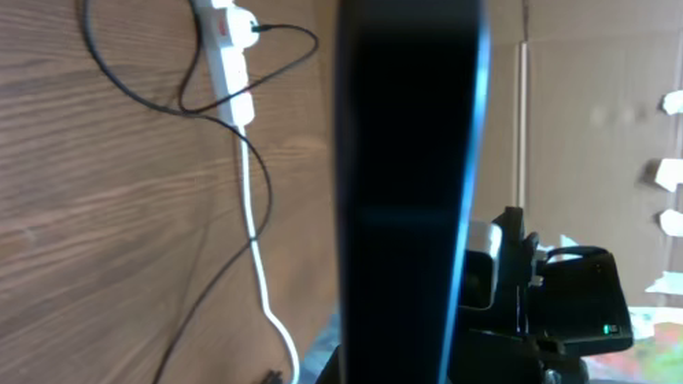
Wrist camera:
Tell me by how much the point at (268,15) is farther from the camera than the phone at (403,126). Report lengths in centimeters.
Roughly 72.9 centimetres.
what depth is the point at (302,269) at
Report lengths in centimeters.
Roughly 88.1 centimetres.
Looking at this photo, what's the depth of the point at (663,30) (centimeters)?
Roughly 82.5 centimetres.
